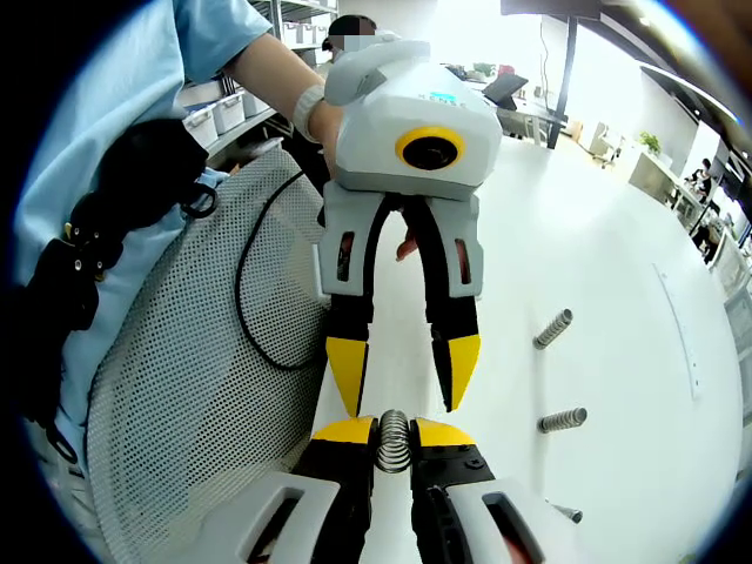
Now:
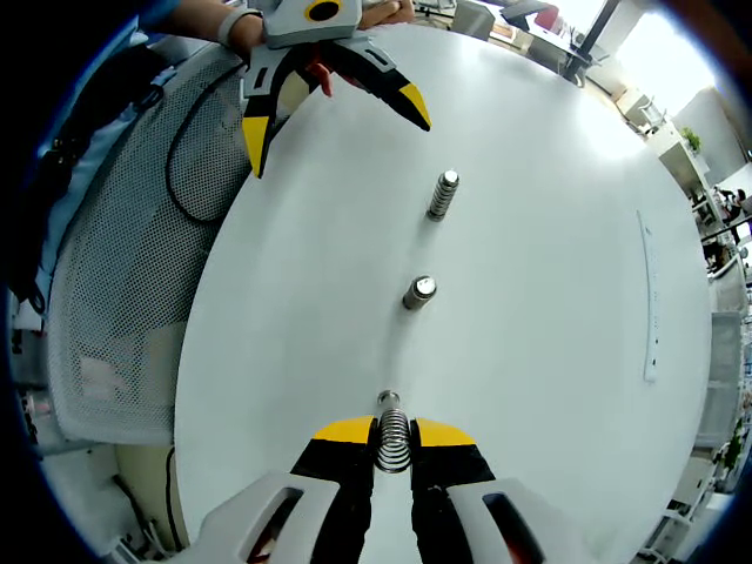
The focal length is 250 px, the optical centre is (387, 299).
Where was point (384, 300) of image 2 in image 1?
[522, 431]
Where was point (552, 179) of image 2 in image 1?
[597, 270]
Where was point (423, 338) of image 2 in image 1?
[555, 450]
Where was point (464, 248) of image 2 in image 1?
[565, 364]
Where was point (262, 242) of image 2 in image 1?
[386, 401]
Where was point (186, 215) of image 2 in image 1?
[269, 368]
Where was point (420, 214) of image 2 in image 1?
[527, 345]
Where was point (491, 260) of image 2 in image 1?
[584, 366]
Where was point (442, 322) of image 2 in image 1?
[565, 431]
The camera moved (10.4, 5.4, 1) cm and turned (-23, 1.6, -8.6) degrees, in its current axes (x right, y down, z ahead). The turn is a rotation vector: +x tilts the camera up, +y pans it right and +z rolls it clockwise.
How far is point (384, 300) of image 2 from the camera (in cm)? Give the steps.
Same point in image 1: (522, 431)
Lens distortion: too large to triangulate
Estimated depth ≈ 20.5 cm
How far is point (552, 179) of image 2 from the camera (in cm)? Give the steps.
Same point in image 1: (597, 270)
Lens distortion: too large to triangulate
Estimated depth ≈ 24.2 cm
